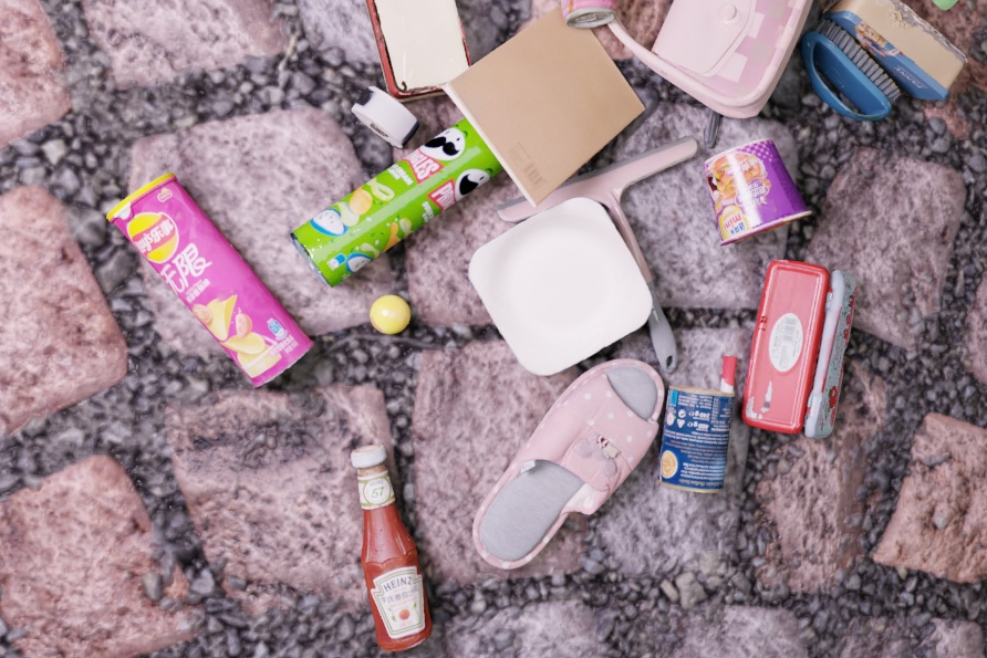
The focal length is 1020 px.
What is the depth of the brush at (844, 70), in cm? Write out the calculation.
Opposite edges: (805, 33), (884, 118)
True size across the line of sight ≈ 13.9 cm
Size in the image = √((884 − 805)² + (118 − 33)²) = 116 px
Depth = focal length × true size ÷ size in the image = 1020 × 13.9 ÷ 116 = 122.2 cm
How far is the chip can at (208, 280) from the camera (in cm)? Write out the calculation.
Opposite edges: (137, 189), (290, 366)
True size across the line of sight ≈ 22.4 cm
Size in the image = √((290 − 137)² + (366 − 189)²) = 234 px
Depth = focal length × true size ÷ size in the image = 1020 × 22.4 ÷ 234 = 97.6 cm
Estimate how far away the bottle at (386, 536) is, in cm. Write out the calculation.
Opposite edges: (365, 445), (407, 649)
True size across the line of sight ≈ 21.2 cm
Size in the image = √((407 − 365)² + (649 − 445)²) = 208 px
Depth = focal length × true size ÷ size in the image = 1020 × 21.2 ÷ 208 = 104.0 cm
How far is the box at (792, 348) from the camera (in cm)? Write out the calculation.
Opposite edges: (813, 264), (783, 433)
True size across the line of sight ≈ 20.4 cm
Size in the image = √((813 − 783)² + (433 − 264)²) = 172 px
Depth = focal length × true size ÷ size in the image = 1020 × 20.4 ÷ 172 = 121.0 cm
